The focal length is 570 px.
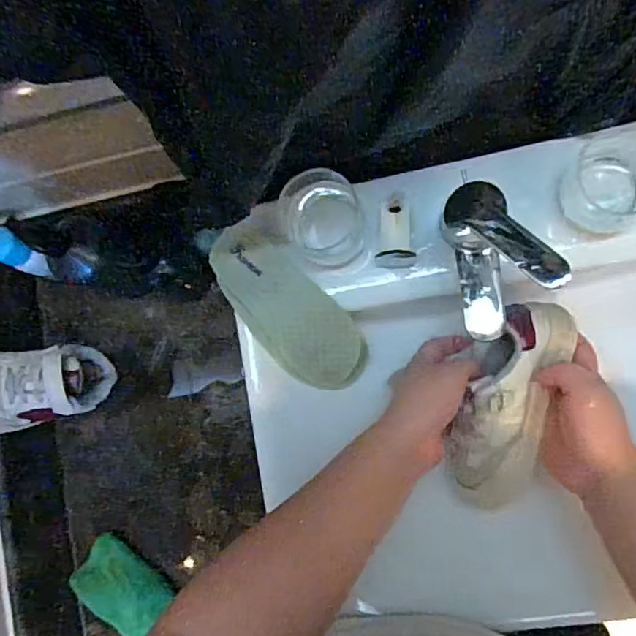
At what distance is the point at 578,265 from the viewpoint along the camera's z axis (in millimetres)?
534

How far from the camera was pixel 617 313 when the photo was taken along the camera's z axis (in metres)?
0.527

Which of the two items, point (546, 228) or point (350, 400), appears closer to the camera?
point (546, 228)

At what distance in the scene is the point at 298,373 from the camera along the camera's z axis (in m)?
0.576

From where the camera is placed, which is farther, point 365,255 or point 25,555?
point 25,555

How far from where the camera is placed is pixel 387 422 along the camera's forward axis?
475mm

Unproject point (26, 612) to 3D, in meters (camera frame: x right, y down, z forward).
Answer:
(-0.330, 0.334, 0.636)

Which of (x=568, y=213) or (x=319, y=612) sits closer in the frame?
(x=319, y=612)

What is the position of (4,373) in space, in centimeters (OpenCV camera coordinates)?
(-33.0, 6.1, 61.3)

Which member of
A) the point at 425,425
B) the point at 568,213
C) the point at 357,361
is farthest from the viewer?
the point at 357,361

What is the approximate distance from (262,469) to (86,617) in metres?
0.344

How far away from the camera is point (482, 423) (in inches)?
19.94

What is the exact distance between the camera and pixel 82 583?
67.9cm

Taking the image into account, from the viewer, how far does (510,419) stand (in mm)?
496

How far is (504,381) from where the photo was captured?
1.578 feet

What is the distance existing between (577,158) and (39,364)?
57.3 cm

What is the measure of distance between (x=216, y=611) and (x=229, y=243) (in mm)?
325

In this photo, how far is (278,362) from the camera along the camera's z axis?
1.880 ft

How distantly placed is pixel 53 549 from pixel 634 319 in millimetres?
689

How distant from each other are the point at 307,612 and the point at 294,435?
0.206 m

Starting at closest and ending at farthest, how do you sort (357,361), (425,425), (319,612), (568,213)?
(319,612) → (425,425) → (568,213) → (357,361)

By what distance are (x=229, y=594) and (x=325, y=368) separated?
0.256 m

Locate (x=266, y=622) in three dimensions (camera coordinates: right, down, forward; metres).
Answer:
(-0.034, 0.204, 0.369)
